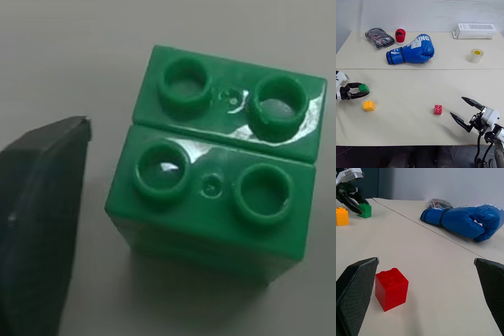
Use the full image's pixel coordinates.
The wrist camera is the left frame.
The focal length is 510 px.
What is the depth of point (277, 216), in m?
0.079
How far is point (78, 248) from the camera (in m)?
0.100
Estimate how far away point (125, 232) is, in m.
0.093
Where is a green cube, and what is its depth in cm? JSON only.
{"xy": [221, 169], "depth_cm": 8.5}
